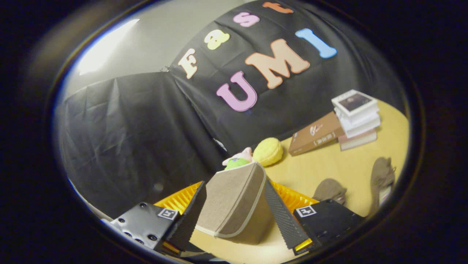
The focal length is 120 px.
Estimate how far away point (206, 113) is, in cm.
114.2
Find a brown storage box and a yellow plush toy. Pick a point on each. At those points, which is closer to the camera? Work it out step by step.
Brown storage box: pixel (234, 218), depth ≈ 18.4 cm
Yellow plush toy: pixel (268, 149), depth ≈ 54.6 cm
Comparison: 18.4 < 54.6
Closer: brown storage box
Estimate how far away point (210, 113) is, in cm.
114.7
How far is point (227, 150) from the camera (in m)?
1.191
